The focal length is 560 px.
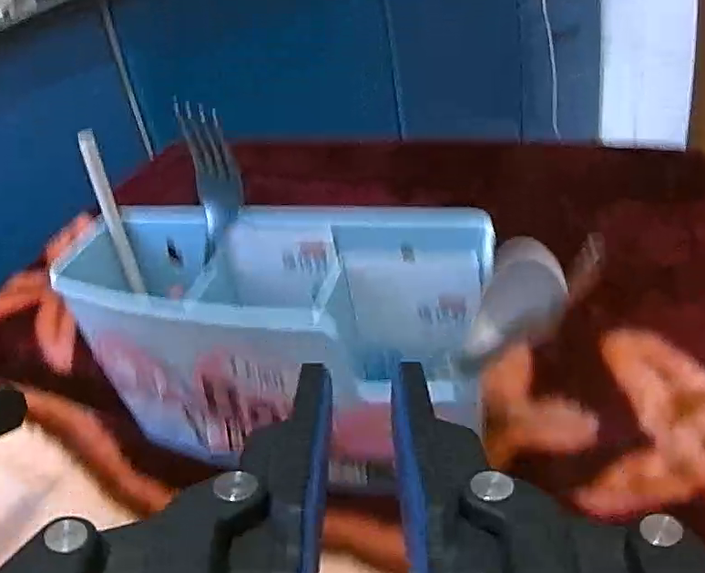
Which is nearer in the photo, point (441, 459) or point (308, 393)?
point (441, 459)

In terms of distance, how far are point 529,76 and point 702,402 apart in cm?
115.0

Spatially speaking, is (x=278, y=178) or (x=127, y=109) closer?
(x=278, y=178)

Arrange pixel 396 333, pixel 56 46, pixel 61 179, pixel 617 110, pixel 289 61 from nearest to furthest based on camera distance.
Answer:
pixel 396 333
pixel 56 46
pixel 61 179
pixel 289 61
pixel 617 110

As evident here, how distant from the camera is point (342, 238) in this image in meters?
0.239

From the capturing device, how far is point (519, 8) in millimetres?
1097

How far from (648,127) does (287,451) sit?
1.625 meters

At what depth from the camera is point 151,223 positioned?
0.876ft

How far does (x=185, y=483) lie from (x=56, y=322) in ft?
0.630

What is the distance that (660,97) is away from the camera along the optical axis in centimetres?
130.9

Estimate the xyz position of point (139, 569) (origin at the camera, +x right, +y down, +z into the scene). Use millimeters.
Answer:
(-30, 41, 69)

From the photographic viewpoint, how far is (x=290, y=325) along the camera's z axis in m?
0.188

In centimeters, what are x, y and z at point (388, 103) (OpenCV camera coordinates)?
(6.7, -34.1, 100.4)

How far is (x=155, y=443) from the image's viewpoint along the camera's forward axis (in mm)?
289

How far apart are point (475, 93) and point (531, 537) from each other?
117.8cm

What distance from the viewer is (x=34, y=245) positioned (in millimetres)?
723

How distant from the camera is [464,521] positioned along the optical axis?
7.7 cm

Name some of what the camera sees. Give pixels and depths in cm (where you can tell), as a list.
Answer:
- upright fork (214, 170): 22.7 cm
- white stick (112, 215): 26.5 cm
- light-blue utensil caddy (209, 334): 20.4 cm
- spoon (524, 290)
